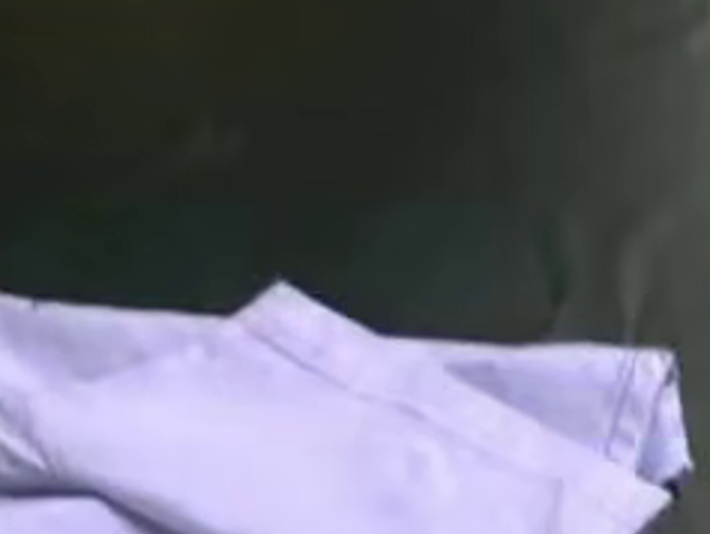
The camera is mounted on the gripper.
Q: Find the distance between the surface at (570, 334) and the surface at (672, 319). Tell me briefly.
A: The surface at (672, 319) lies at a distance from the surface at (570, 334) of about 4.1 centimeters.
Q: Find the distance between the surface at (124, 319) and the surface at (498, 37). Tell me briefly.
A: The surface at (498, 37) lies at a distance from the surface at (124, 319) of about 30.6 centimeters.
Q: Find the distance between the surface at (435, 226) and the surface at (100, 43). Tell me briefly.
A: The surface at (100, 43) lies at a distance from the surface at (435, 226) of about 30.2 centimeters.
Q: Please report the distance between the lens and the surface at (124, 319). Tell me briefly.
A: The estimated depth of the surface at (124, 319) from the camera is 38.4 centimeters.
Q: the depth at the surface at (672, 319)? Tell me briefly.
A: In camera coordinates, the surface at (672, 319) has a depth of 38.4 centimeters.
